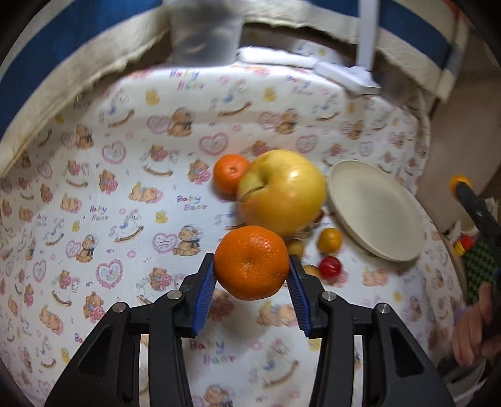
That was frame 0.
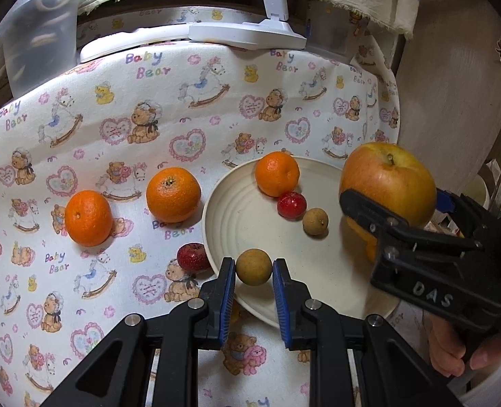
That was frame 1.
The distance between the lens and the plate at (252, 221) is 19.3 centimeters.
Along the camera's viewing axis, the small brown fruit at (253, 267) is 11.5 centimeters out.
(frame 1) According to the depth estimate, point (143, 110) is 14.6 centimeters from the camera.
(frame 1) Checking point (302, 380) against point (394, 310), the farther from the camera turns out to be point (394, 310).
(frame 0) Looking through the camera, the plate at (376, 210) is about 25.7 centimeters away.
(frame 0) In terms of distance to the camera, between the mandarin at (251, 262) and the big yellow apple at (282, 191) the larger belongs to the big yellow apple.
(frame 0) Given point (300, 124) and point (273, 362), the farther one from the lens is point (300, 124).
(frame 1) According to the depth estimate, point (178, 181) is 16.9 centimeters from the camera.
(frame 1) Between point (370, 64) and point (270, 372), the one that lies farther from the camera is point (370, 64).
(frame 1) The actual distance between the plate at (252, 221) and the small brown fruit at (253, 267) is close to 8.1 centimeters.
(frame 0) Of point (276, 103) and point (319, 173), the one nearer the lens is point (319, 173).
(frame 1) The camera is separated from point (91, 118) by 12.3 centimeters.
